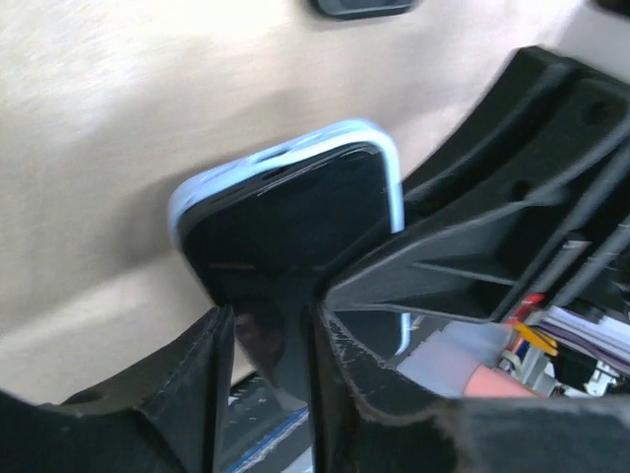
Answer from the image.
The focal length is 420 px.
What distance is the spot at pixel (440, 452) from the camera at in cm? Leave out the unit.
3.1
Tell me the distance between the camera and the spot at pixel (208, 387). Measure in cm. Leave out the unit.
9.0
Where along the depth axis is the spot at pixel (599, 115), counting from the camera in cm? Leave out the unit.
14.3
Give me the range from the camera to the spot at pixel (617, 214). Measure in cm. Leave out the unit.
15.8
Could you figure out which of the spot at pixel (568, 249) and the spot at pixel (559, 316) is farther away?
spot at pixel (559, 316)
